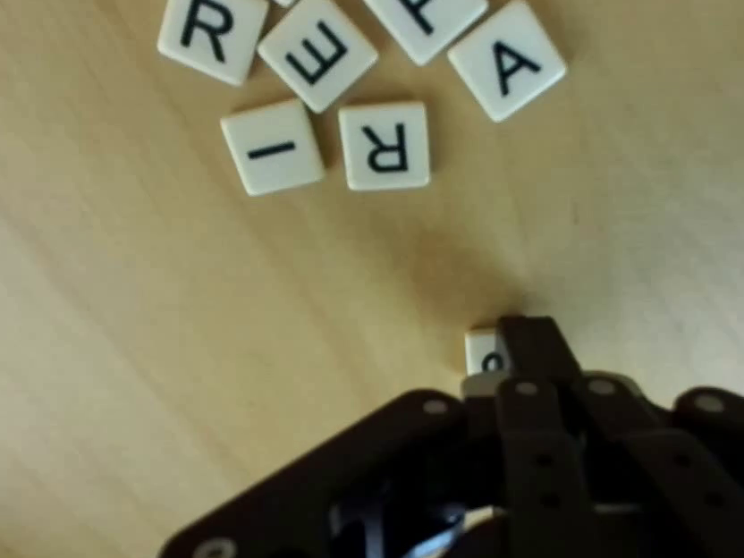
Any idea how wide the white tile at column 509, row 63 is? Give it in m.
0.02 m
